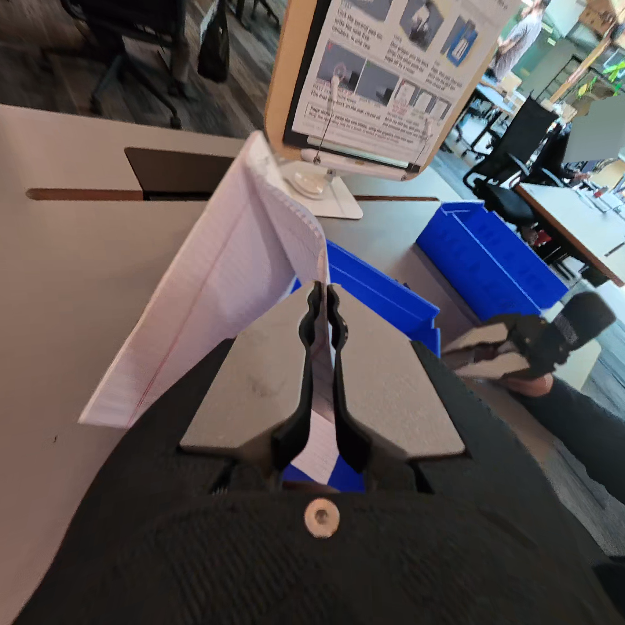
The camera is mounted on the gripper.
Let me know how far beyond the white lined notepad at pixel (235, 284) point (211, 116) sits along the viewing direction. (in centimetres) Answer in JSON.
=> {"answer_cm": 188.6}
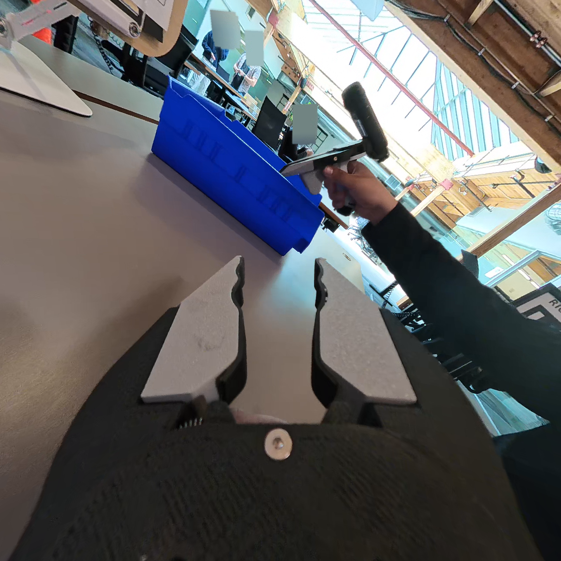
Let me know how far beyond the grey table at pixel (76, 227) the bin at pixel (230, 179) sits along the viewing direction. (in centimetres) Answer in JSON.
=> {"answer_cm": 16.8}
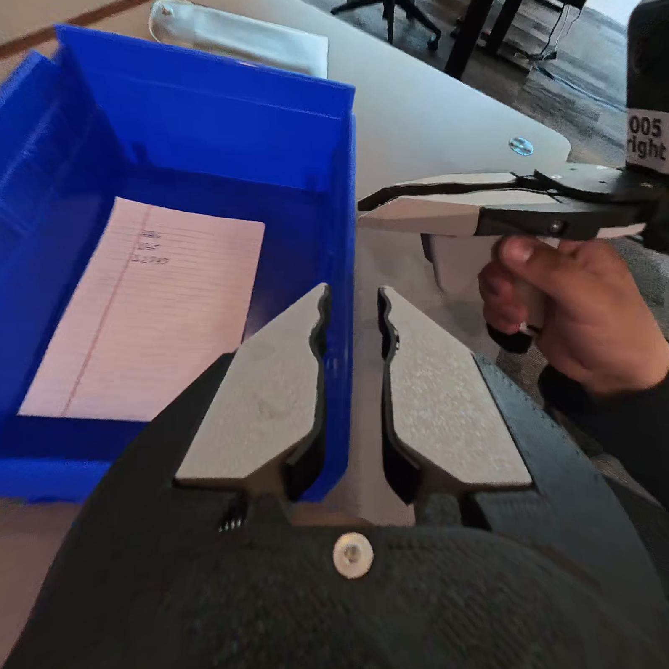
Let me know how far beyond the blue plastic bin at pixel (214, 121) the grey table at pixel (411, 99) sits along the viewing direction. (in centimetres) Answer in JSON.
=> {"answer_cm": 15.1}
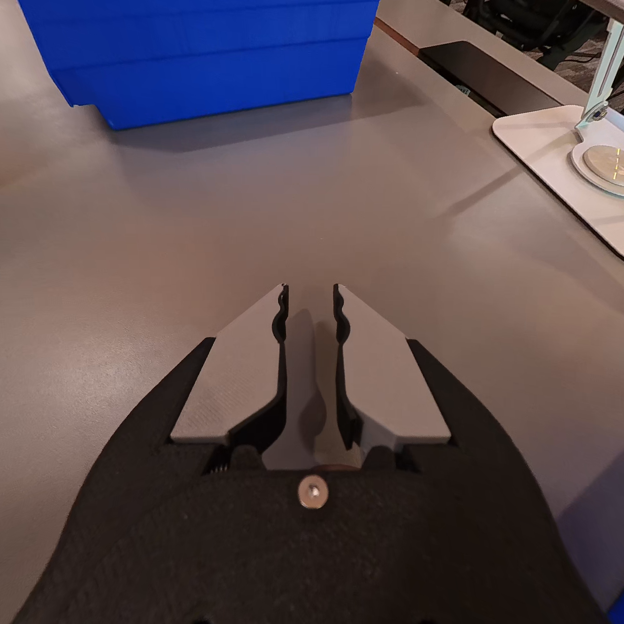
Let me know how far beyond point (277, 318) point (588, 70) sits along the viewing direction. (in centimetres) Answer in JSON.
=> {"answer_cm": 199.6}
